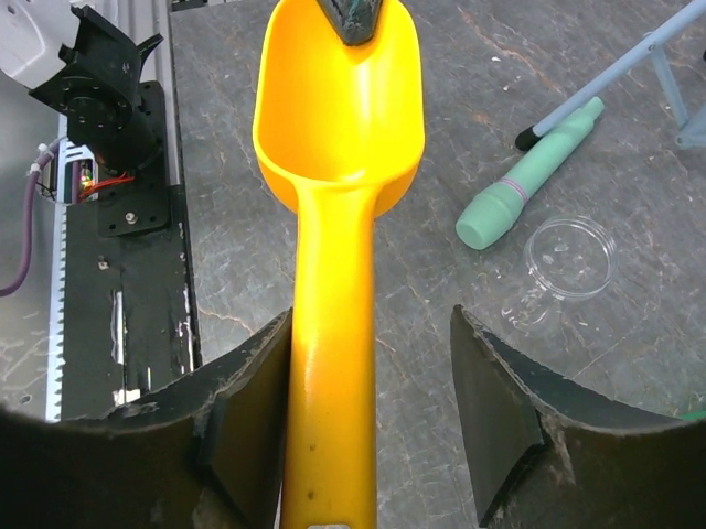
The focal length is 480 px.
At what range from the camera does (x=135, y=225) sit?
19.08 inches

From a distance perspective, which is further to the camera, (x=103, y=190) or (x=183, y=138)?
(x=183, y=138)

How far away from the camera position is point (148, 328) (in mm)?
449

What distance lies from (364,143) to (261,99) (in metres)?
0.042

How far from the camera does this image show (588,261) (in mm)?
451

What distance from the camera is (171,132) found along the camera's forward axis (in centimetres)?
54.4

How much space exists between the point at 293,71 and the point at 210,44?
1.574ft

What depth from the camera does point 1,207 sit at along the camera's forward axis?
511 millimetres

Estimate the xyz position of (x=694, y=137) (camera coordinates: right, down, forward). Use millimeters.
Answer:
(340, -127, 452)

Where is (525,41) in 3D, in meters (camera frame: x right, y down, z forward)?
(0.215, -0.277, 0.577)

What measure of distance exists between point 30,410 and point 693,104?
0.747 meters

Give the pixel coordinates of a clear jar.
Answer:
(568,256)

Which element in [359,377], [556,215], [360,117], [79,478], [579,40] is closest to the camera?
[79,478]

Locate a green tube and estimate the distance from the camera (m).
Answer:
(527,186), 0.453 m

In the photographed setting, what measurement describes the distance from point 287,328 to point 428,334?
0.322 metres

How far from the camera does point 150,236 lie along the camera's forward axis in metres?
0.488

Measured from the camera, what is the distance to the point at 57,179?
0.526 m

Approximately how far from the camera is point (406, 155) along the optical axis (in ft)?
0.533

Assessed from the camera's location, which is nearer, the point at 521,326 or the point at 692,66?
the point at 521,326
